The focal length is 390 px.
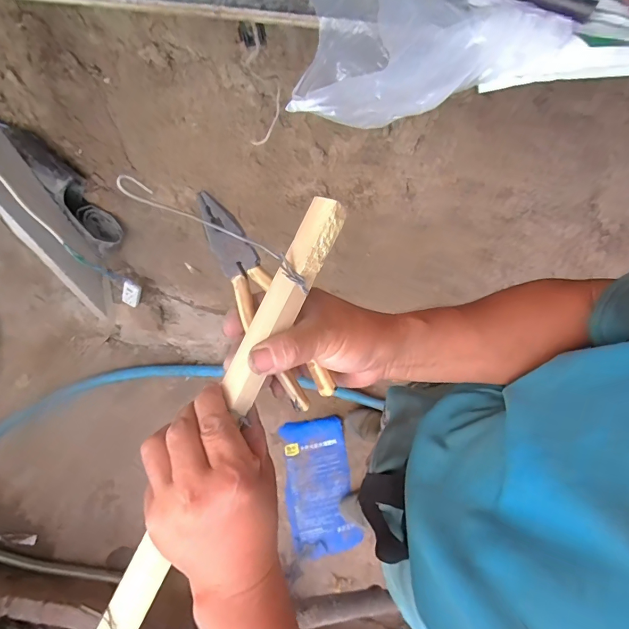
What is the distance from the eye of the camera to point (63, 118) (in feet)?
3.23

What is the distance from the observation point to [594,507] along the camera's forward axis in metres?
0.20

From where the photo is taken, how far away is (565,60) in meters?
0.41

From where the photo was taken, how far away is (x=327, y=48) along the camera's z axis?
465 mm

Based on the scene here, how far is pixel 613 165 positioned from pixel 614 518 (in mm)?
923

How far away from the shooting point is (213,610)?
0.833 ft

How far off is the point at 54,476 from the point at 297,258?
1562mm

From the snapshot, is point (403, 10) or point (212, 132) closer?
point (403, 10)

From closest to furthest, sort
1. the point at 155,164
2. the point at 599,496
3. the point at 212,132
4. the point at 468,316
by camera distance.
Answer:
the point at 599,496 < the point at 468,316 < the point at 212,132 < the point at 155,164

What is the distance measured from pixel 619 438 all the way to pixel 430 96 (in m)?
0.37

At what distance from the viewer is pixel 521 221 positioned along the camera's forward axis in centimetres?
93.2

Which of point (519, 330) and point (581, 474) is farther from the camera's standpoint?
point (519, 330)

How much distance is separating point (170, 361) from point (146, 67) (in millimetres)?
990

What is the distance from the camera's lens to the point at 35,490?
1382mm

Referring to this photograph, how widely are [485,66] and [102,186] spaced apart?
1.04 metres

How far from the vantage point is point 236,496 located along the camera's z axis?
241 millimetres

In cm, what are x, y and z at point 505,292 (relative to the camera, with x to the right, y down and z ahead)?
(17.8, -2.0, 35.9)

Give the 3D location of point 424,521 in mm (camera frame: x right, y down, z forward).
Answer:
(93, 175, 325)

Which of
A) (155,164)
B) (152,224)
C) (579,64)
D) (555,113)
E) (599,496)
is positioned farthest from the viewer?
(152,224)

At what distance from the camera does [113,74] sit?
886 millimetres

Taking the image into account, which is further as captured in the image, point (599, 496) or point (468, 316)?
point (468, 316)

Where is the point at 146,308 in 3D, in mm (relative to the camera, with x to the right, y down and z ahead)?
(-579, -19, 1326)

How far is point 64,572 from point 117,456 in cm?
36.2
